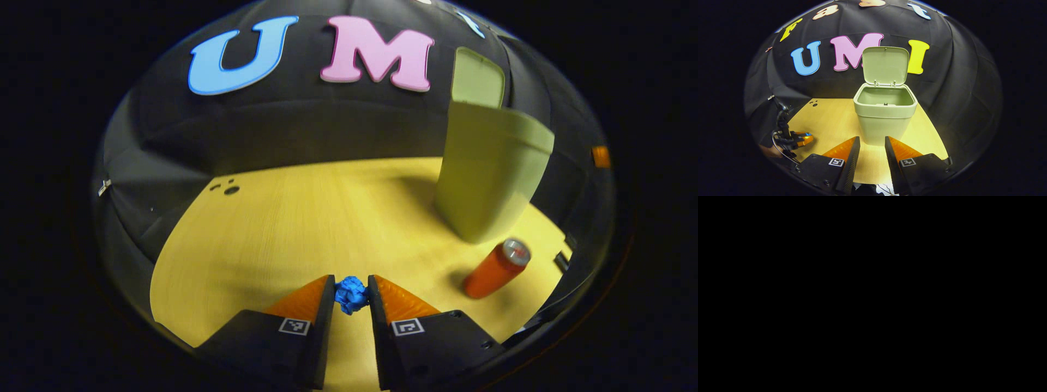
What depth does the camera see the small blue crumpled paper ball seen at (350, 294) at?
114 mm

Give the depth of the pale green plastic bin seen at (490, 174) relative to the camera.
214 mm

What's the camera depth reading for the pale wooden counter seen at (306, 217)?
376 mm

